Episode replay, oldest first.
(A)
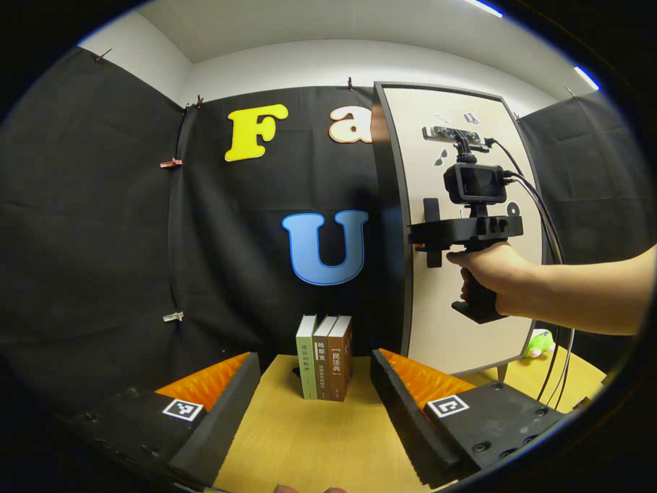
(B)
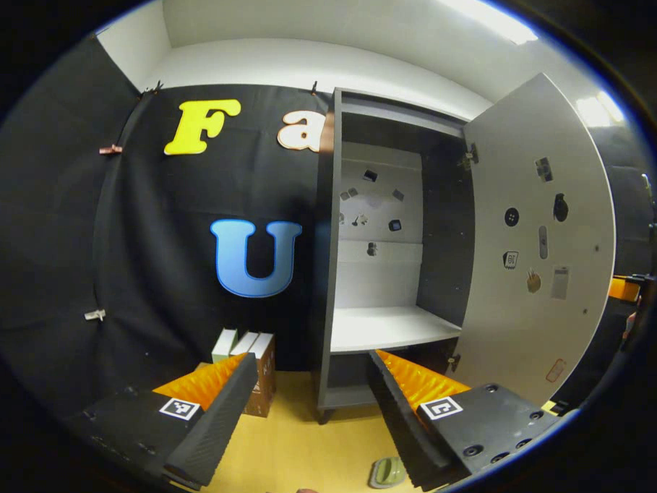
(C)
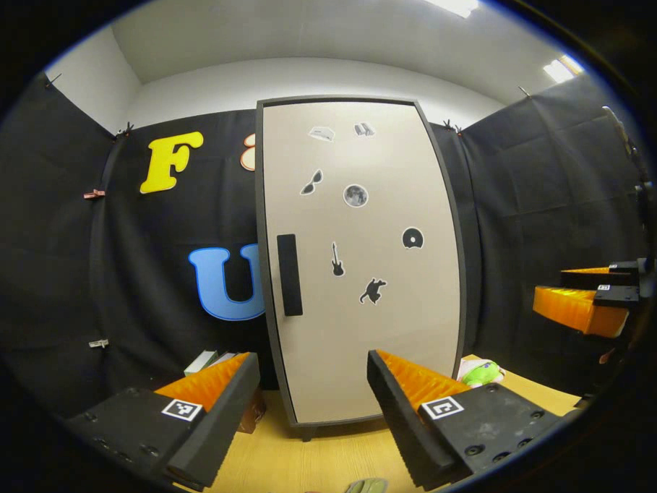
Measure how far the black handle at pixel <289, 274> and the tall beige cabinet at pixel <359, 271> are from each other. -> 124 mm
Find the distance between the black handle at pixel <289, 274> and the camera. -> 368 mm
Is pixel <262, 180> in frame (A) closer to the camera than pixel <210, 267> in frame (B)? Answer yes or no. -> No
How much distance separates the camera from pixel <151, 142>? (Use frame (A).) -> 637 mm
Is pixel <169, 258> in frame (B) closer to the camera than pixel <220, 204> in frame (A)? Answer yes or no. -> Yes
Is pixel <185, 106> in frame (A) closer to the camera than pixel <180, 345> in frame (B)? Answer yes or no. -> No
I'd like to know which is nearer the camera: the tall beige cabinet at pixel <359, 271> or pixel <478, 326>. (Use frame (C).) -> The tall beige cabinet at pixel <359, 271>
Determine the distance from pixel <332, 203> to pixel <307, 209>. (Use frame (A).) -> 99 mm
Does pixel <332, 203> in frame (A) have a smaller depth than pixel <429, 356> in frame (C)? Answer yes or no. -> No
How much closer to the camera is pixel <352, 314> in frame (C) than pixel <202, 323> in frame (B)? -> 348 mm
